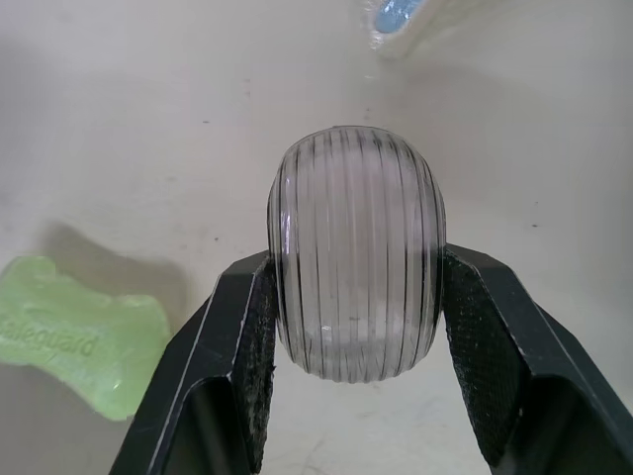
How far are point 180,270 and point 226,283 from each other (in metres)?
0.11

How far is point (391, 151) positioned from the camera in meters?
0.09

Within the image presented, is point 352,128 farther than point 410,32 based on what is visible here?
No

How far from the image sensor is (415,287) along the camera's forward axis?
88 mm

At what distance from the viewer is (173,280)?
176 mm

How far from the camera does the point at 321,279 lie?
87 millimetres

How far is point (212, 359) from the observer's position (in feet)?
0.20

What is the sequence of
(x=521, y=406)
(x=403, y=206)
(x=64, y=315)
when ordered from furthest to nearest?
(x=64, y=315) > (x=403, y=206) > (x=521, y=406)

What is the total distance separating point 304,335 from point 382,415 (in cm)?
5.2

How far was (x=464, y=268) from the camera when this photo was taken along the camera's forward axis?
7.9 cm

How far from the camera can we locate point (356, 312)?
0.09 m

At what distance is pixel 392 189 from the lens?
3.44 inches

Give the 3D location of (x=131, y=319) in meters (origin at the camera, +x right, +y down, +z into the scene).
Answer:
(-0.074, 0.032, 0.152)

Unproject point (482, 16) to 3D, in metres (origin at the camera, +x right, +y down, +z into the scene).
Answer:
(0.064, -0.087, 0.150)

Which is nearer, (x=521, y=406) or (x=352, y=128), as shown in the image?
(x=521, y=406)

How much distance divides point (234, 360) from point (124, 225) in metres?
0.15

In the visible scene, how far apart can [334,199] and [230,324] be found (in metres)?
0.04

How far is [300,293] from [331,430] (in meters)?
0.07

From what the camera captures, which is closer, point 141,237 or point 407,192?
point 407,192

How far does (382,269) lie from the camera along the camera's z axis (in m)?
0.09

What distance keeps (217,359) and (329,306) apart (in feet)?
0.11

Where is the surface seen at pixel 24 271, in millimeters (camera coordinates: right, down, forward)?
(-123, 14, 161)

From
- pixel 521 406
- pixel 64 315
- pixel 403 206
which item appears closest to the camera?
pixel 521 406
